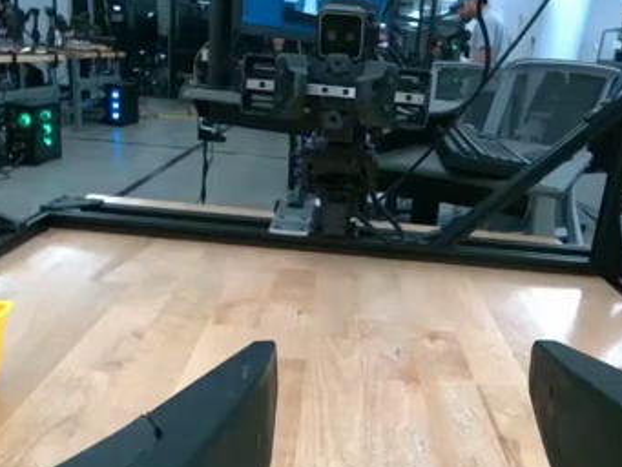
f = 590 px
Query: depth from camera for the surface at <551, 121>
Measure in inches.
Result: about 72.7 inches
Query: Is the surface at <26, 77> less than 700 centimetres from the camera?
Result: yes
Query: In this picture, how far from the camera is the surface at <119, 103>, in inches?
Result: about 224.2 inches
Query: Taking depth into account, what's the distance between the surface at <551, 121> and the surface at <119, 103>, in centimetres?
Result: about 469.3 centimetres
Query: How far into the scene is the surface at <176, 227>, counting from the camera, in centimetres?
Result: about 77.0 centimetres
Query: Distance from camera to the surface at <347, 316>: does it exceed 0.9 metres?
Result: no
